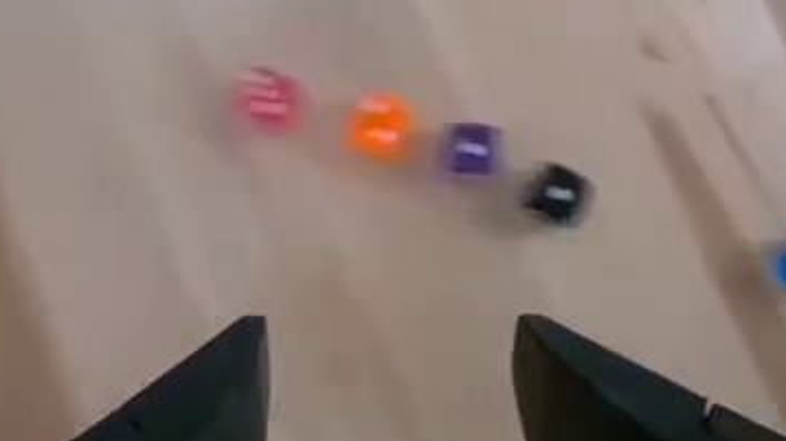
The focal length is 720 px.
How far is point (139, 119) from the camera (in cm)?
21.4
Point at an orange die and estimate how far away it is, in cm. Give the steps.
Position in the image: (380, 121)
Opposite edges: (369, 154), (389, 96)
Span in the image = √((389 - 369)² + (154 - 96)²) = 61 px
True span ≈ 1.7 cm
Depth = focal length × true span / span in the image = 720 × 1.7 / 61 = 20.1 cm
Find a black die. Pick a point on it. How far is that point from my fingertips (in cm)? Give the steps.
Where the fingertips would meet: pixel (405, 341), depth ≈ 10.9 cm
Black die: pixel (563, 189), depth ≈ 19.0 cm
Forward = object depth - fingertip depth = 19.0 - 10.9 = 8.1 cm
Right of the fingertips ≈ 5.0 cm
Down from the fingertips ≈ -2.6 cm
Straight-line distance = √(forward² + right² + down²) = √(8.1² + 5.0² + (-2.6)²) = 9.9 cm
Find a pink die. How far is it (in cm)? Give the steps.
Position in the image: (268, 91)
Opposite edges: (238, 99), (301, 99)
Span in the image = 301 - 238 = 63 px
True span ≈ 1.9 cm
Depth = focal length × true span / span in the image = 720 × 1.9 / 63 = 21.7 cm
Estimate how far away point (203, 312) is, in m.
0.208
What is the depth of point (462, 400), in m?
0.200
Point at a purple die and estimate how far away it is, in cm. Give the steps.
Position in the image: (475, 139)
Opposite edges: (442, 150), (497, 150)
Span in the image = 497 - 442 = 55 px
True span ≈ 1.5 cm
Depth = focal length × true span / span in the image = 720 × 1.5 / 55 = 19.6 cm
